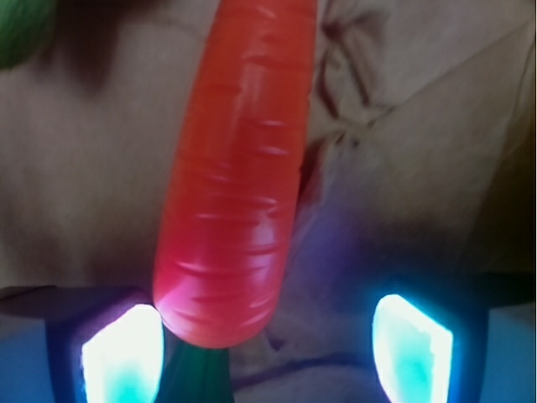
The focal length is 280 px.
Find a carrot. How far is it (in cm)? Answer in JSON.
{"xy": [228, 214], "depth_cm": 5.8}
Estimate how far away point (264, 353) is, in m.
0.09
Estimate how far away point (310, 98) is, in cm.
6.3
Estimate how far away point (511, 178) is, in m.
0.07
